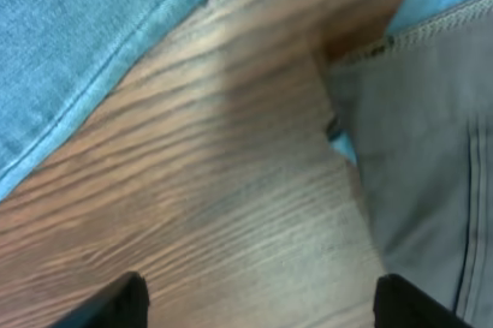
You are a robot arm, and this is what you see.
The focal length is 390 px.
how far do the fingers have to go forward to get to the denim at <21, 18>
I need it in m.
about 0.099 meters
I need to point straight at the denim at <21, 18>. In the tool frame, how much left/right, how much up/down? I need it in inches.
left by 4.0 inches, up by 2.1 inches
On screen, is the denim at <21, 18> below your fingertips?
no
